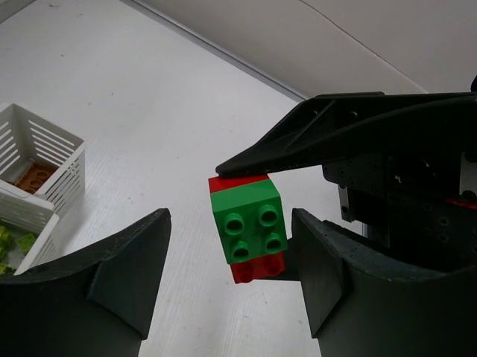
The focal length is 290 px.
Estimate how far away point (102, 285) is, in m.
0.078
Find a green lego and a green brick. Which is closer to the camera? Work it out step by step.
Green lego: pixel (25, 242), depth ≈ 31.6 cm
Green brick: pixel (247, 211), depth ≈ 13.3 cm
Depths: 13.3 < 31.6
Closer to the camera: green brick
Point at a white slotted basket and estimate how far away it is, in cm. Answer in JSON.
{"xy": [30, 140], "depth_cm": 33.0}
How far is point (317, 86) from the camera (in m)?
0.718
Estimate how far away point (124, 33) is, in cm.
53.7
